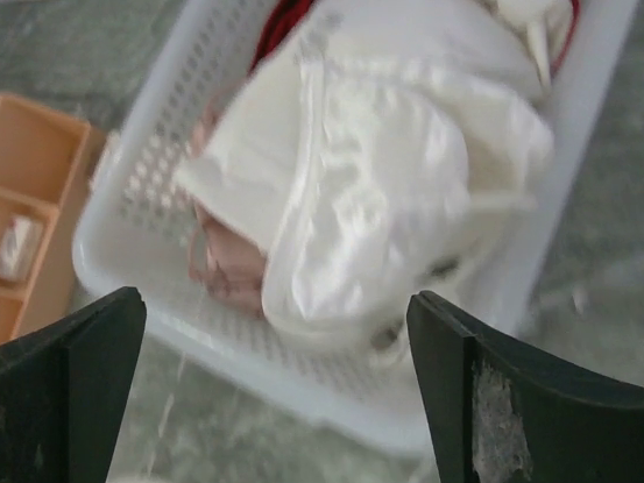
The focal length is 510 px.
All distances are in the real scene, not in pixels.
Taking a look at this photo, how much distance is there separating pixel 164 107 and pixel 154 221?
0.079 metres

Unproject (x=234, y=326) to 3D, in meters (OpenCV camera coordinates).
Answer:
(-0.050, 0.048, 0.282)

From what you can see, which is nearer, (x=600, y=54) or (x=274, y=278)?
(x=600, y=54)

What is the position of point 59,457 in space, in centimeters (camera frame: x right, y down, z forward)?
(-5.0, 4.2, 9.4)

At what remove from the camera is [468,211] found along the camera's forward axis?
21.7cm

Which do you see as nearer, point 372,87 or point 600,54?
point 600,54

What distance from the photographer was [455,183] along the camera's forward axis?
22.8 centimetres

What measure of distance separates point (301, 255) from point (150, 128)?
0.448 ft

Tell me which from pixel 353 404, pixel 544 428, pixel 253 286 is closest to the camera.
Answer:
pixel 544 428

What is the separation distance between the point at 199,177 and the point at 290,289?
0.099 meters

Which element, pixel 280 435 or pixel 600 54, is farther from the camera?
pixel 280 435

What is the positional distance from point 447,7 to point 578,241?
0.526 ft

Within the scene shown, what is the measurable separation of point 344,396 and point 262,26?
0.285 m

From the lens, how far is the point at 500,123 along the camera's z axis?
0.230 meters

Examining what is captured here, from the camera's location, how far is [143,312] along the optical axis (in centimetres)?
15.0

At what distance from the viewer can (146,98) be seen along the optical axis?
1.085ft

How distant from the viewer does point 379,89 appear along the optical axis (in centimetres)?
27.3

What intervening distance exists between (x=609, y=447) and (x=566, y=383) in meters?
0.023

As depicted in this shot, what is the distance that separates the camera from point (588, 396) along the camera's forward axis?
70 millimetres

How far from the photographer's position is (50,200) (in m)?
0.474

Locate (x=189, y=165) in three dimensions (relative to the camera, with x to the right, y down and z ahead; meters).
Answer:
(-0.088, -0.050, 0.330)

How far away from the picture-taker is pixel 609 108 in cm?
33.2

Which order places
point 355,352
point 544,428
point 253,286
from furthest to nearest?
point 253,286
point 355,352
point 544,428
